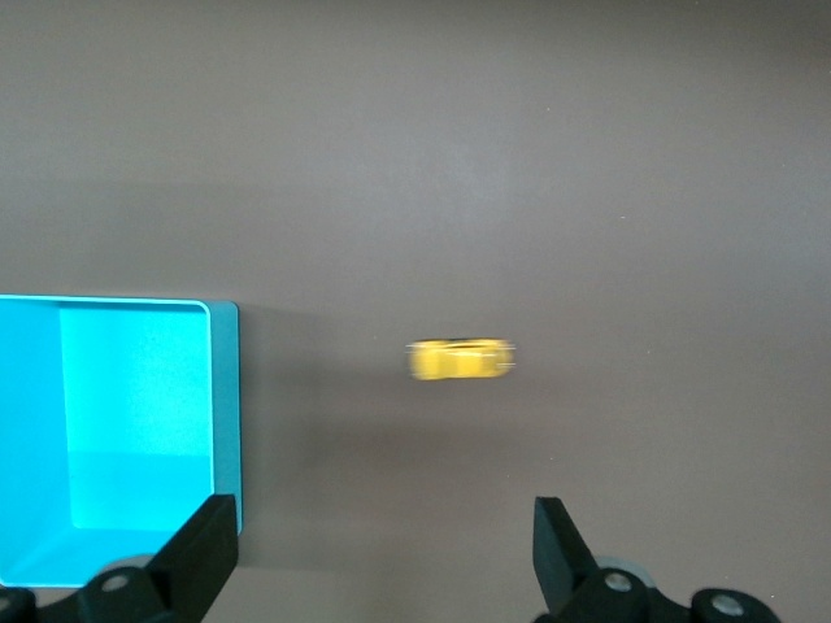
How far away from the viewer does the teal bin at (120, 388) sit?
630 mm
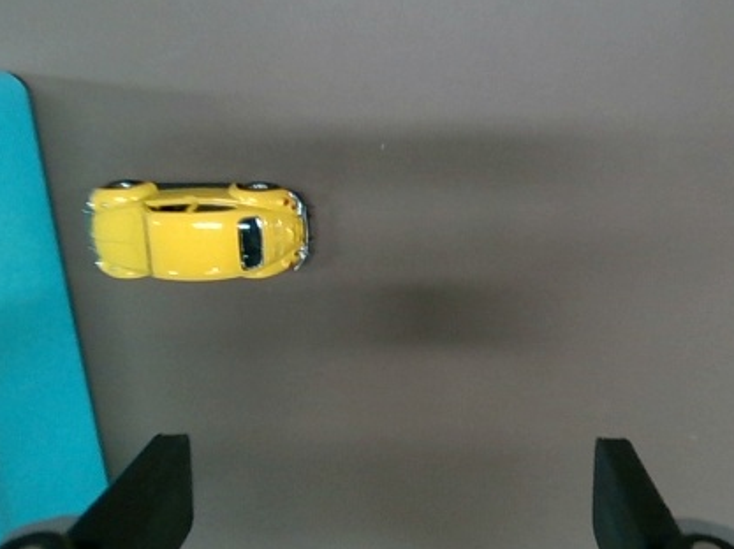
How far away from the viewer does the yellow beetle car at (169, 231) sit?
318 mm
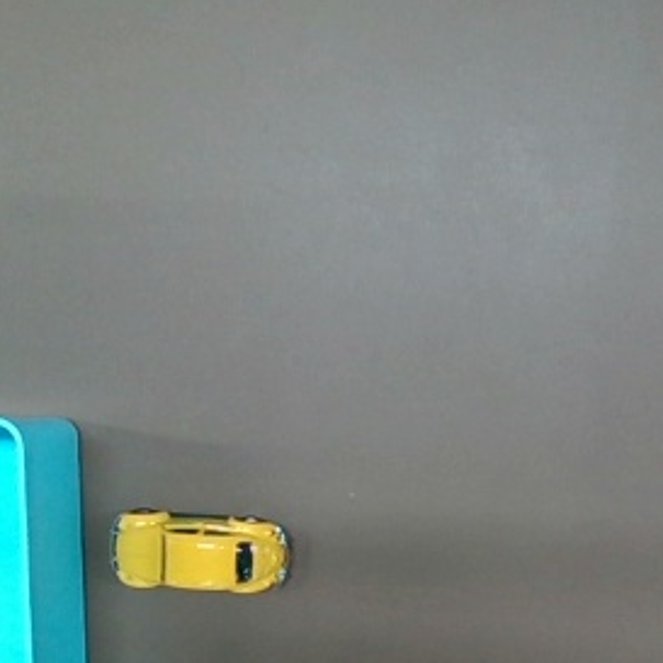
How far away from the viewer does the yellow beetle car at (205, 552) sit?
577 mm
